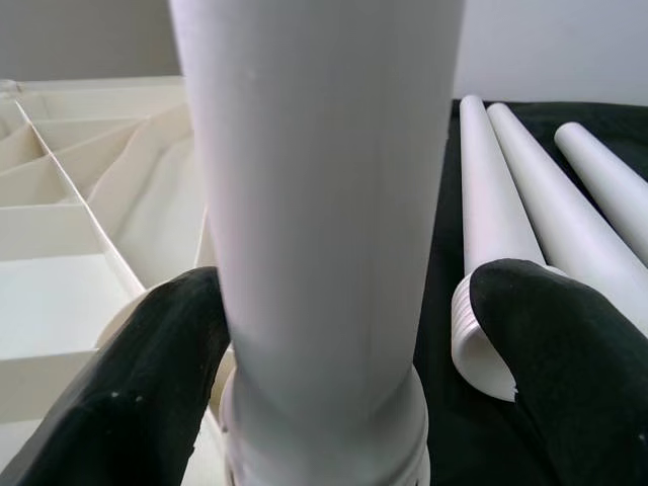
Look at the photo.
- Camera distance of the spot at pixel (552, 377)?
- It's roughly 6.9 centimetres from the lens.
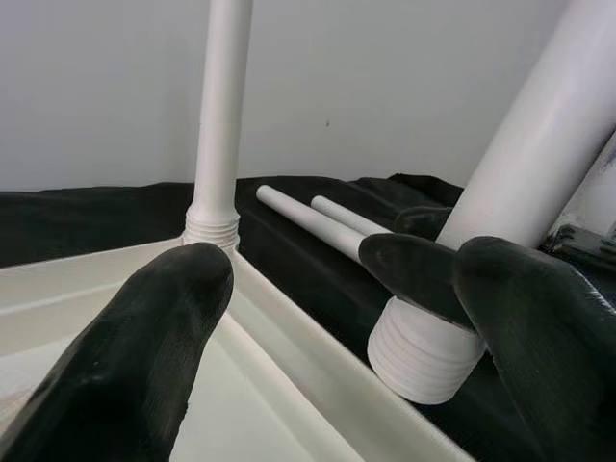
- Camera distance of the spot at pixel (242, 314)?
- It's roughly 31.7 centimetres from the lens.
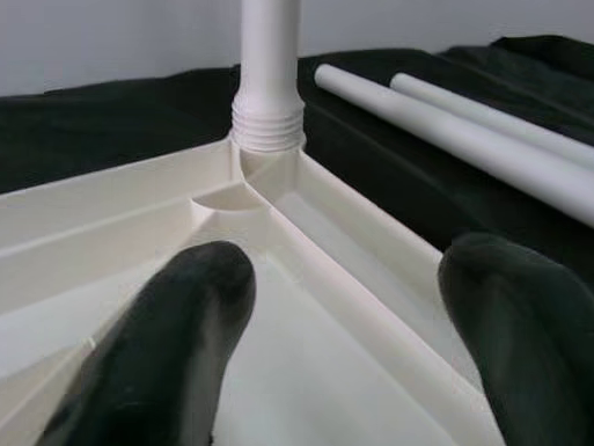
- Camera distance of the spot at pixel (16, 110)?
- It's roughly 41.4 centimetres from the lens.
